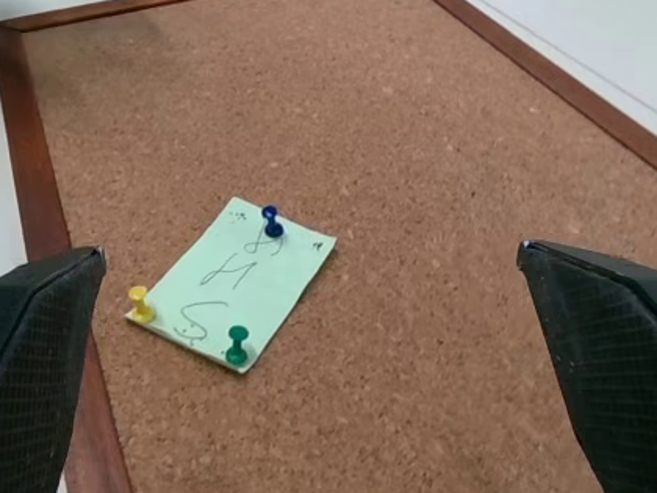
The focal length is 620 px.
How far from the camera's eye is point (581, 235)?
0.264 meters

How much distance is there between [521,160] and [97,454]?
0.220 m

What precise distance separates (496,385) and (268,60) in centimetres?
21.8

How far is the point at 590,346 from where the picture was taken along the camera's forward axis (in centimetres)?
8.9

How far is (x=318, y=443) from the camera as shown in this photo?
0.195 metres

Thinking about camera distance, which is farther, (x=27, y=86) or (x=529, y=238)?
(x=27, y=86)

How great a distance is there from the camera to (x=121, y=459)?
0.185 meters

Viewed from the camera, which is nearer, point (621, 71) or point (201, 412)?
point (201, 412)

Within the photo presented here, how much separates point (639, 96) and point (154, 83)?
254 millimetres

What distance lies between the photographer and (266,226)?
24.9 cm

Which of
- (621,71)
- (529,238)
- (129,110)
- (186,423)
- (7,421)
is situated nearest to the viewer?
(7,421)

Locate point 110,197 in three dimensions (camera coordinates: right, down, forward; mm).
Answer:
(-95, -21, 260)

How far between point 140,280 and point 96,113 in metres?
0.116

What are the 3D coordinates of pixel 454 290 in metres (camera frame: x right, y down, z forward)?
(0.047, 0.016, 0.240)

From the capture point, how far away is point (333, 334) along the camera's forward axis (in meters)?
0.223

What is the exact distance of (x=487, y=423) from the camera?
0.672 ft

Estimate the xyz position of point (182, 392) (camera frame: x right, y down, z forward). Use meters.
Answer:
(-0.048, 0.048, 0.202)

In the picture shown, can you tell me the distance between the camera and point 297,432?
197 millimetres

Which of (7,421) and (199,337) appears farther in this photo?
(199,337)

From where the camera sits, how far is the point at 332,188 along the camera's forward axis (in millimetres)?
274

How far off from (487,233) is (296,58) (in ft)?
0.510

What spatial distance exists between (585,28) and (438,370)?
0.265 m

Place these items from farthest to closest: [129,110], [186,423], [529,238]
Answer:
[129,110] > [529,238] > [186,423]
